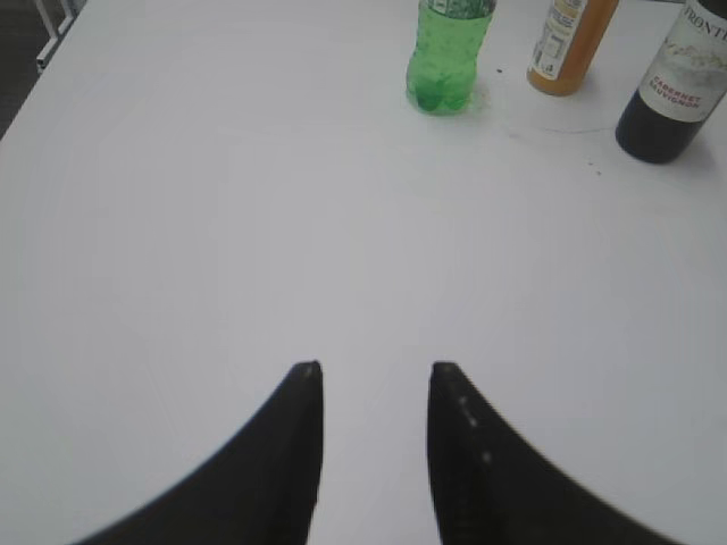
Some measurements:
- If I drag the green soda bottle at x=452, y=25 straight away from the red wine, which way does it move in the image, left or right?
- left
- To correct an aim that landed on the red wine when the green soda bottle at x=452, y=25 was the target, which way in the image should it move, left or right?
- left
